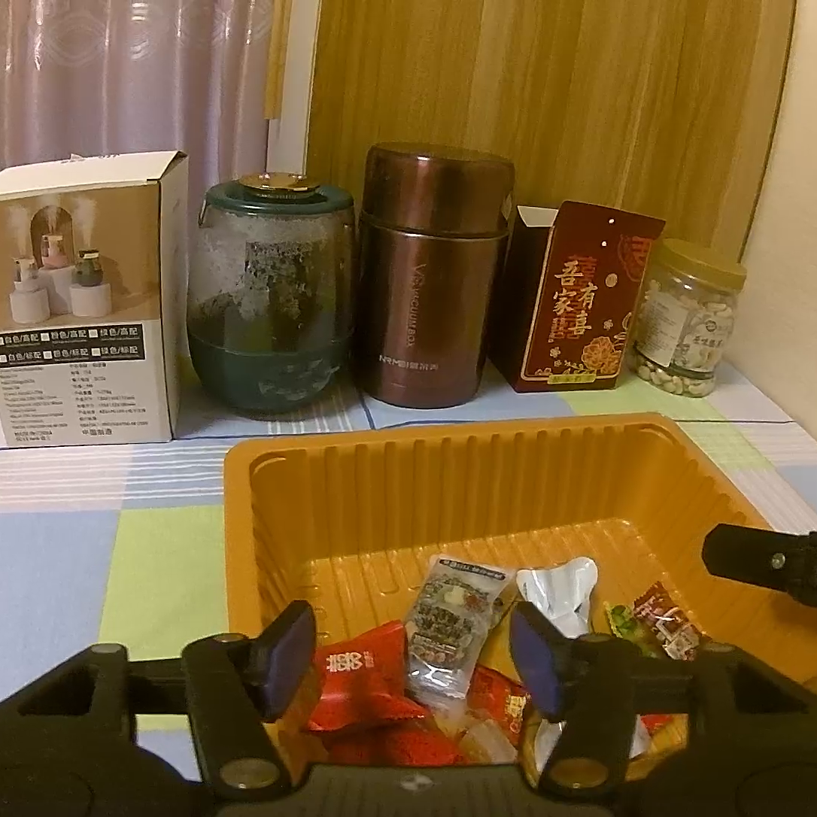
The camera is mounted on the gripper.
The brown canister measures 101mm across.
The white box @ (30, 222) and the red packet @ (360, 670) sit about 304mm from each other.
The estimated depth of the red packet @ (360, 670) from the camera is 207mm.
